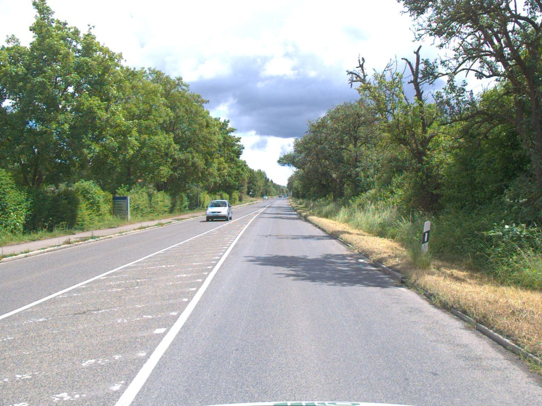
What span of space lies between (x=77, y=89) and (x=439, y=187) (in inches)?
721

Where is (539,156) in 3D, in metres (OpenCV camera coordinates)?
(6.06, -1.00, 12.16)

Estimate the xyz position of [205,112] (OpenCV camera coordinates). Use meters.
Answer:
(-7.50, -9.78, 62.51)

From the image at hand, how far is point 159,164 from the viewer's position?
4595 cm

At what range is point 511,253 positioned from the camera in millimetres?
10775

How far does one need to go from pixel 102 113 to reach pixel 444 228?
16.9 metres

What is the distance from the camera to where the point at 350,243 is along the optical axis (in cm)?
1857

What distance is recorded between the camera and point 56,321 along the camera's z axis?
697 centimetres

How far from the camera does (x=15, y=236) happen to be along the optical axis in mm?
22951

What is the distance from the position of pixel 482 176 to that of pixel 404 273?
21.1 ft

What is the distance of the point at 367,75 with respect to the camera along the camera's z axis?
22.8m

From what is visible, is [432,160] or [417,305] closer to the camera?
[417,305]

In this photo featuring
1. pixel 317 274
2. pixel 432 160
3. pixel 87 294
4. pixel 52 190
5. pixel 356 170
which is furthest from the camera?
pixel 356 170

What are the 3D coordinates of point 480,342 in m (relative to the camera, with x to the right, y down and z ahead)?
(2.29, 1.45, 5.92)

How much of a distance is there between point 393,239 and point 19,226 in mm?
15223

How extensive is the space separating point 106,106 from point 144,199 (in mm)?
18353

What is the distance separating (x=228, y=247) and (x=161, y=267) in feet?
16.1

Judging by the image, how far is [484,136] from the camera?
1458 cm

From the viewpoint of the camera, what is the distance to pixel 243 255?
1505 cm

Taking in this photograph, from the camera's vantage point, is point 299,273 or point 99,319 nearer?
point 99,319

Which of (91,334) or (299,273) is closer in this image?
(91,334)

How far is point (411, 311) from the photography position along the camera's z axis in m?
7.61

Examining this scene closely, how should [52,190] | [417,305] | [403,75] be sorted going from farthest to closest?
[52,190]
[403,75]
[417,305]
